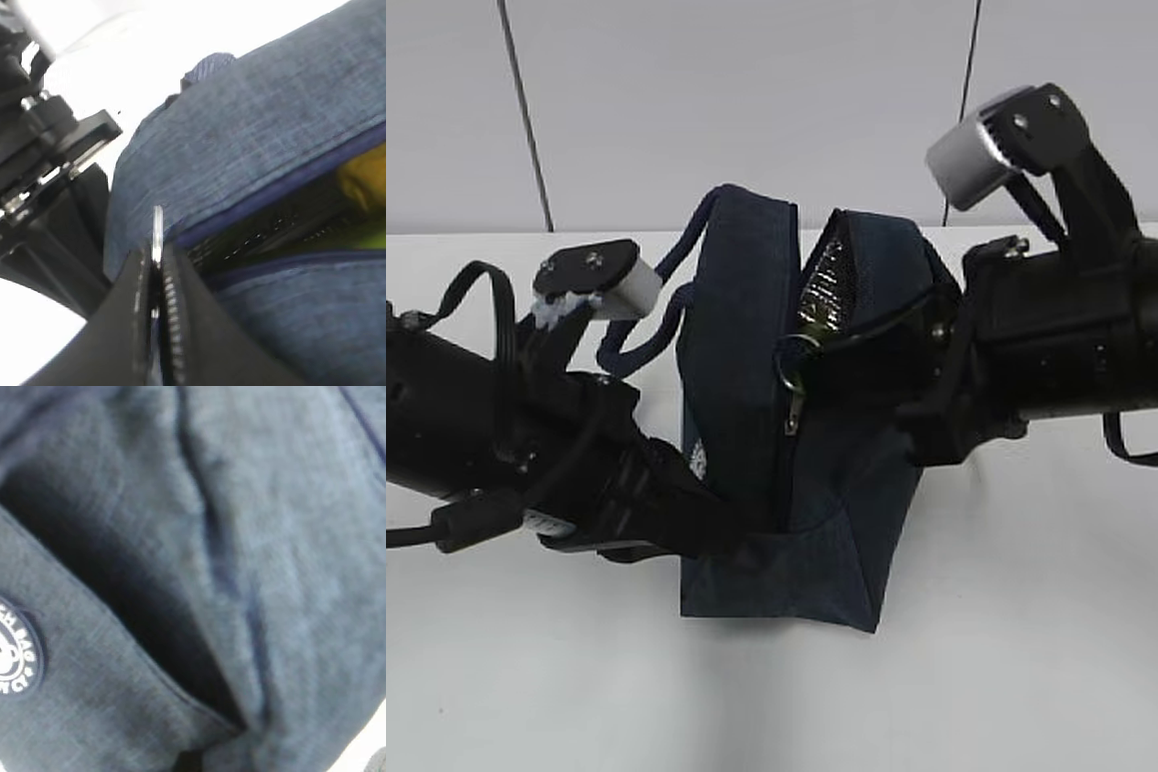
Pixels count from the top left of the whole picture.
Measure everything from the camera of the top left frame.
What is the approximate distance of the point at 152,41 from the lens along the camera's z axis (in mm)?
563

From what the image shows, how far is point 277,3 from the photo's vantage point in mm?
561

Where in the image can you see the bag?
(295,106)

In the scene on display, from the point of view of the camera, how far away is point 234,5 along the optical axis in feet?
1.89

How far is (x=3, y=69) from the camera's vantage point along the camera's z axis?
174mm

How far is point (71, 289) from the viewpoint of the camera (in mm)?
189

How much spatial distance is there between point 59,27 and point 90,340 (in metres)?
0.09

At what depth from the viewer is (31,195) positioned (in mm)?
179

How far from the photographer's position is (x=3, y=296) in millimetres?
374

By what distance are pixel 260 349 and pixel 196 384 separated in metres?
0.02

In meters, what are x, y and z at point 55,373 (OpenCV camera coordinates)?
(-0.020, 0.026, 0.066)

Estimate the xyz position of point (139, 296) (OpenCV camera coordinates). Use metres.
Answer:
(-0.011, 0.021, 0.090)

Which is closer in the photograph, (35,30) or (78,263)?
(35,30)

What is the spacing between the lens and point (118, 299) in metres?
0.09

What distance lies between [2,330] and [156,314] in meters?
0.30

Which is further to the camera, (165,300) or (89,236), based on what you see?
(89,236)

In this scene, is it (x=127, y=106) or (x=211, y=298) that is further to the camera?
(x=127, y=106)

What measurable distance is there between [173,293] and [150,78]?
1.499 ft
